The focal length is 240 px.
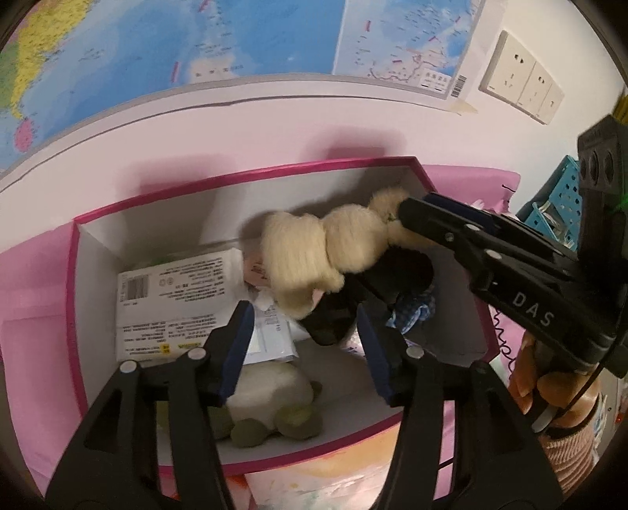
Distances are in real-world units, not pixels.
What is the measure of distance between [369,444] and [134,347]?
182 mm

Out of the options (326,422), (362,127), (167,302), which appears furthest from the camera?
(362,127)

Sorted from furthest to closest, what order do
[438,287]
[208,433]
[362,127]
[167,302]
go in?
[362,127] > [438,287] > [167,302] > [208,433]

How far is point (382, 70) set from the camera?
0.497ft

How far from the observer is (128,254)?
0.18 meters

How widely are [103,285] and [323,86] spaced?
238 mm

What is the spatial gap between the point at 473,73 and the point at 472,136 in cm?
10.3

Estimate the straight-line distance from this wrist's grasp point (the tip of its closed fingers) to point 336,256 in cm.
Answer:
4.0

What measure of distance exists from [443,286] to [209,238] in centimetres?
20.6

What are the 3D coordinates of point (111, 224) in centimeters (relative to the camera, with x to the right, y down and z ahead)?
(-14.5, -1.7, 13.7)

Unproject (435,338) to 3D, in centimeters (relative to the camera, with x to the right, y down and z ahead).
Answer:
(12.2, 8.5, 18.9)

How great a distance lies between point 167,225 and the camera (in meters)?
0.17

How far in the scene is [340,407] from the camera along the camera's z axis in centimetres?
15.9

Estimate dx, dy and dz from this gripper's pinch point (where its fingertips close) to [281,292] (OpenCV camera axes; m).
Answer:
(-0.015, -0.005, 0.023)

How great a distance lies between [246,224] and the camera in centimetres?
20.3

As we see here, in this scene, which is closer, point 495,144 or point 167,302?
point 167,302

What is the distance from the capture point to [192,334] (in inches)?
5.68

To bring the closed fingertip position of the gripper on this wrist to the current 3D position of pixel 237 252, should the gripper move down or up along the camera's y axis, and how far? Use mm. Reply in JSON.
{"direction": "up", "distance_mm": 30}

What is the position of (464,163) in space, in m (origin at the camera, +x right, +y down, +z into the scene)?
(0.236, -0.123, 0.284)

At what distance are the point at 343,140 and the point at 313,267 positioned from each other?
135 mm

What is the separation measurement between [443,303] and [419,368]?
0.464ft

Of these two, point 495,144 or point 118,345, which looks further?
point 495,144

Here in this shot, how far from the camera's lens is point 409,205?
13.1 centimetres

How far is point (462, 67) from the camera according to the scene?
0.15 metres

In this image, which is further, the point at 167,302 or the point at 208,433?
the point at 167,302

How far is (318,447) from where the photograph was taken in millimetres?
96

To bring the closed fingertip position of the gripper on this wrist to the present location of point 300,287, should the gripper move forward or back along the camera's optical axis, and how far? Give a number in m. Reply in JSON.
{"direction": "forward", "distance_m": 0.021}
